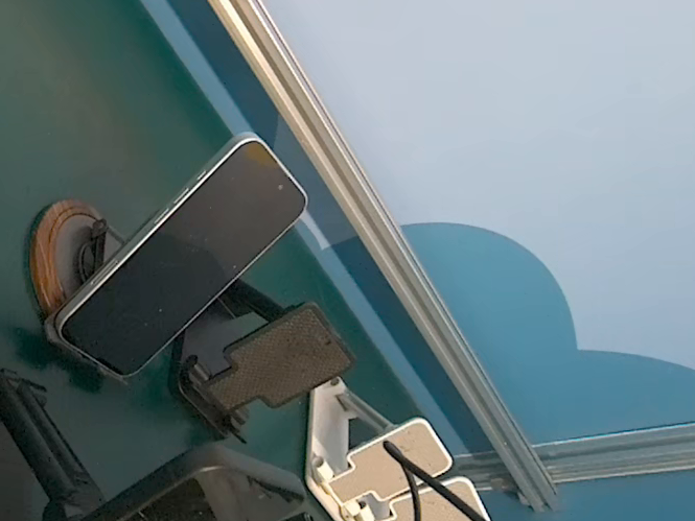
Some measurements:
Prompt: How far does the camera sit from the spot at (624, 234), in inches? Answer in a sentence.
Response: The spot at (624, 234) appears at a camera distance of 30.8 inches.

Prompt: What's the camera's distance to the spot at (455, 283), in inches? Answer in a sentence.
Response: The distance from the camera to the spot at (455, 283) is 32.6 inches.

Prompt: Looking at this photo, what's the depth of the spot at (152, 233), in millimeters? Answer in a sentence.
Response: The spot at (152, 233) has a depth from the camera of 348 millimeters.

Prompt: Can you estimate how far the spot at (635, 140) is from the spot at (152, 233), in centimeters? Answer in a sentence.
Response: The actual distance between the spot at (152, 233) and the spot at (635, 140) is close to 48.7 centimeters.

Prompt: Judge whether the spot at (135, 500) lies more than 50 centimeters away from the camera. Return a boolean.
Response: False

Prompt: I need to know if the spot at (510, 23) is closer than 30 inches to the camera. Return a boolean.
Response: True

